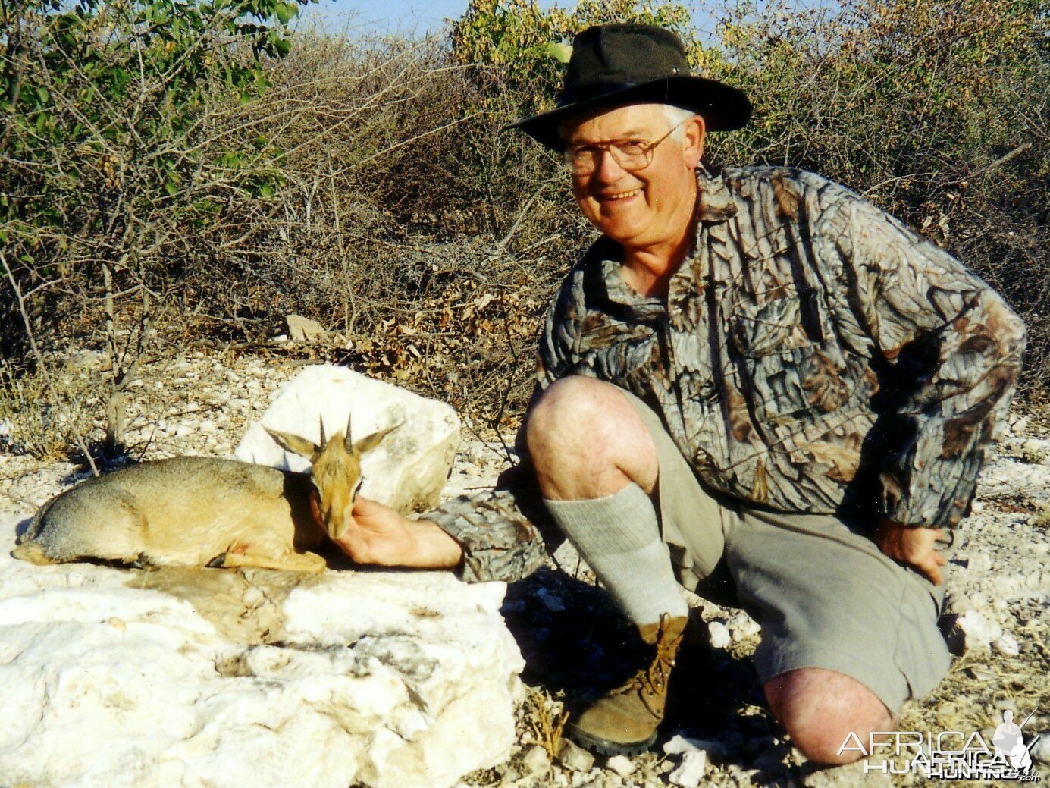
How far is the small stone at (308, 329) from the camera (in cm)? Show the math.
Edges: (288, 333), (327, 333)
True size: about 31.8 cm
Size in the image = 327 - 288 = 39 px
Focal length: about 930 px
Distance from the camera = focal length * true size / size in the image = 930 * 31.8 / 39 = 758.3 cm
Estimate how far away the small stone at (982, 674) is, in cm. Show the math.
Edges: (964, 673), (997, 674)
True size: about 12.9 cm
Size in the image = sqrt((997 - 964)^2 + (674 - 673)^2) = 33 px
Distance from the camera = focal length * true size / size in the image = 930 * 12.9 / 33 = 363.5 cm
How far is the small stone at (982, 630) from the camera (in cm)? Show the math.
Edges: (956, 626), (1001, 626)
True size: about 19.0 cm
Size in the image = 1001 - 956 = 45 px
Distance from the camera = focal length * true size / size in the image = 930 * 19.0 / 45 = 392.7 cm
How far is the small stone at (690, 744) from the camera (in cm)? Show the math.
Edges: (662, 746), (724, 747)
True size: about 22.2 cm
Size in the image = sqrt((724 - 662)^2 + (747 - 746)^2) = 62 px
Distance from the camera = focal length * true size / size in the image = 930 * 22.2 / 62 = 333.0 cm
